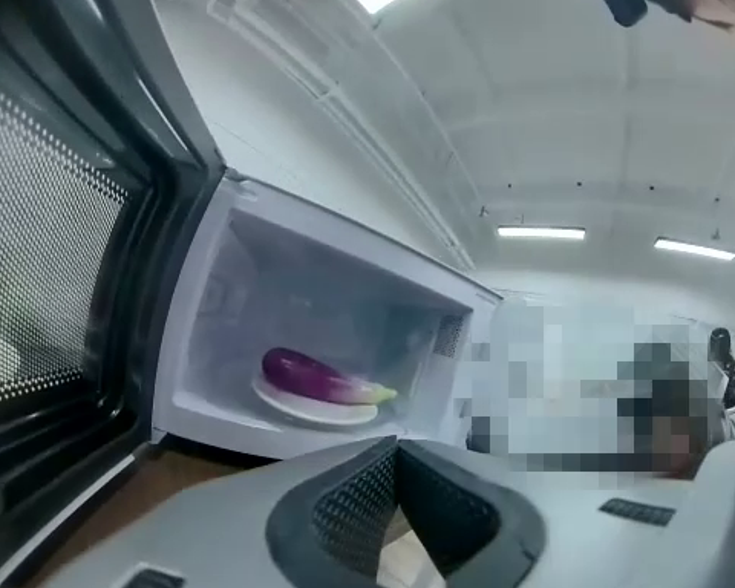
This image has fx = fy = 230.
[INFO] 3D dist the spot at pixel 386,121 to the purple eggplant at 316,374: 301.9 centimeters
